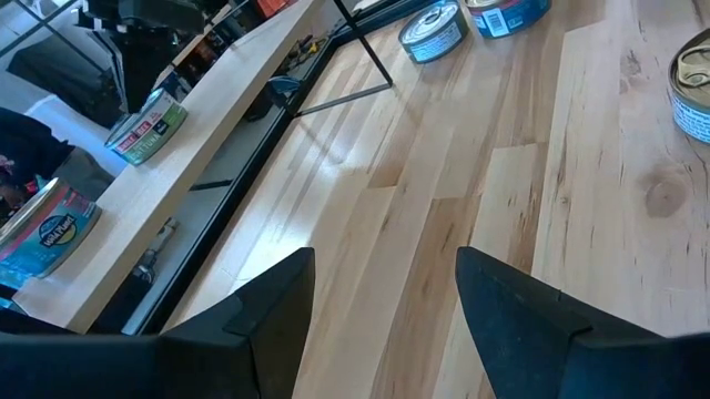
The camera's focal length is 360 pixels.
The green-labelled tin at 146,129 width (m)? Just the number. 0.038
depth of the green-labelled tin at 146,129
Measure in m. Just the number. 0.353
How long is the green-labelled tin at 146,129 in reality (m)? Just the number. 0.078
